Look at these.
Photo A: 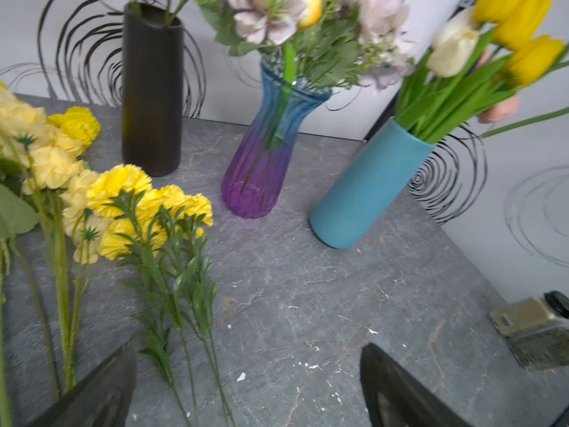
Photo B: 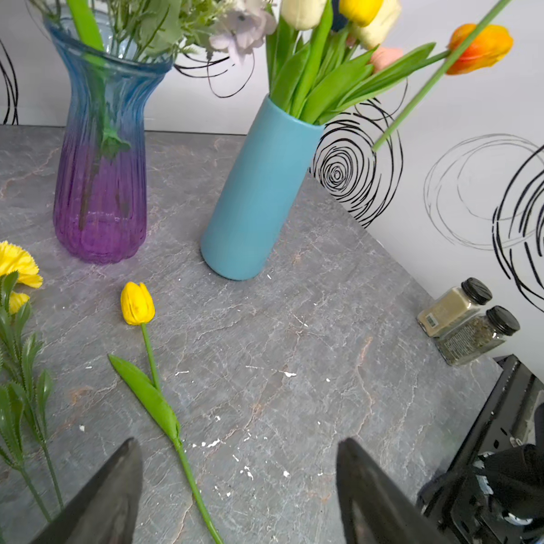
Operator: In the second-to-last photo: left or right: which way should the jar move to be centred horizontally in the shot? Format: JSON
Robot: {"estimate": "left"}
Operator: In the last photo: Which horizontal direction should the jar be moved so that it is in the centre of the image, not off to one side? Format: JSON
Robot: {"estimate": "left"}
